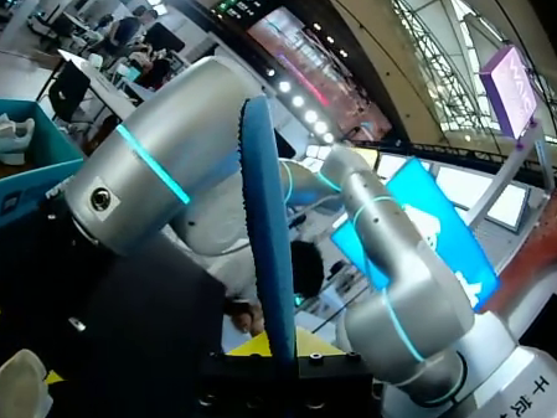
> What is the Euclidean distance between the surface at (111, 83) and the surface at (421, 135) (meters)? Format: JSON
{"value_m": 6.4}
> With the surface at (108, 306) as zero, what's the depth of the surface at (427, 181) (meters)? Format: JSON
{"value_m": 0.8}
> Any idea how far the surface at (108, 306) is from the surface at (211, 196) (meters)? Format: JSON
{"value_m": 0.5}
> Distance from the surface at (427, 181) to the surface at (417, 56) (meters)? Format: JSON
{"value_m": 4.8}
